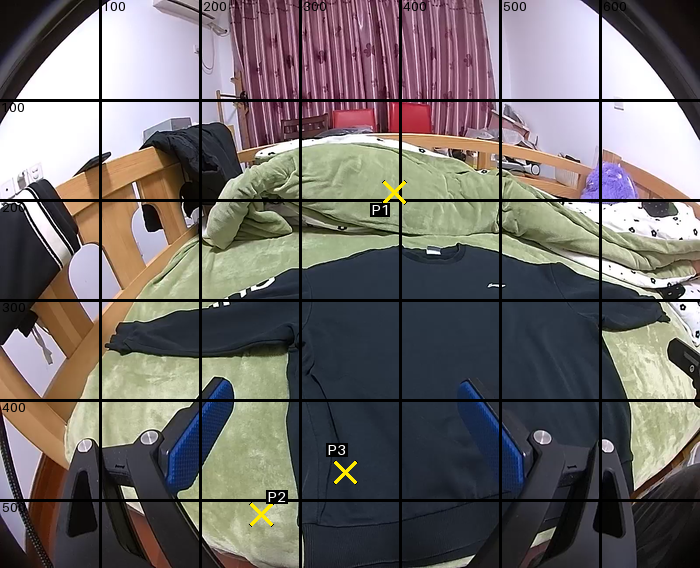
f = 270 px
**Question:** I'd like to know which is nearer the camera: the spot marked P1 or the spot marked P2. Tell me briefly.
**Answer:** The spot marked P2, by the look of it.

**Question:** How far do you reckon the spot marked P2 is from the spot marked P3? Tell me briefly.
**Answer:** Just about 11.2 centimeters.

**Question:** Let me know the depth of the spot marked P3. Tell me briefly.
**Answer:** It's about 25.2 centimeters away.

